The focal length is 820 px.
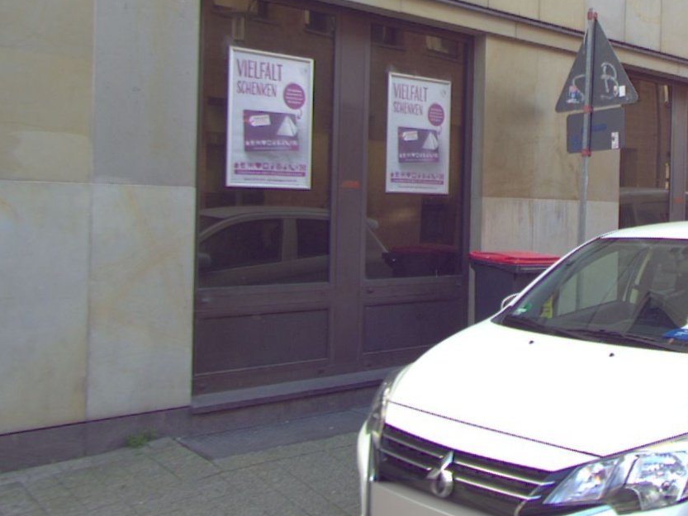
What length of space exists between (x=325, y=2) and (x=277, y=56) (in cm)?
53

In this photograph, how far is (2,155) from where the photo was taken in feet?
14.8

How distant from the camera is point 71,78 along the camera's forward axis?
15.4 ft

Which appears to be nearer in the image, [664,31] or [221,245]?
[221,245]

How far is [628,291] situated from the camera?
4695 mm

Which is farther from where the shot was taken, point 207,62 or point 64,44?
point 207,62

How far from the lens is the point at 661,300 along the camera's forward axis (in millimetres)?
4609

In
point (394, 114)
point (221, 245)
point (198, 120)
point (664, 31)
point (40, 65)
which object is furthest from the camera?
point (664, 31)

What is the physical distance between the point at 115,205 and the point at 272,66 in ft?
4.57

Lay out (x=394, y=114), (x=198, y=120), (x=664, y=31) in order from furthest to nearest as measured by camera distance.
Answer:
(x=664, y=31), (x=394, y=114), (x=198, y=120)

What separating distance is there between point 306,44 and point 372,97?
2.11 feet

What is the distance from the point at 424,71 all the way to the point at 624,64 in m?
1.64

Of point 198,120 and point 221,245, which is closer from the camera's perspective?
point 198,120

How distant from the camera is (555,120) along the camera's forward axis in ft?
22.8

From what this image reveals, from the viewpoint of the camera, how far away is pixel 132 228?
16.2 ft

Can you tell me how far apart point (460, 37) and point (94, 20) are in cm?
287

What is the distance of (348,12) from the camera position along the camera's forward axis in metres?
5.78

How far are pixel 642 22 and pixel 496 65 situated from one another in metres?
2.09

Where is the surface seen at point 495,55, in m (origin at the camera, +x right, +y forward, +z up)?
(1.24, 6.50, 1.58)

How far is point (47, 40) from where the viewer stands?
15.1 ft

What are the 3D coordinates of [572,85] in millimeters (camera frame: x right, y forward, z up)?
(1945, 6724, 1411)

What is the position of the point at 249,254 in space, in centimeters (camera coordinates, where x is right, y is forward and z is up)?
(-64, 585, 3)

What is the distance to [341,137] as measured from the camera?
585 cm
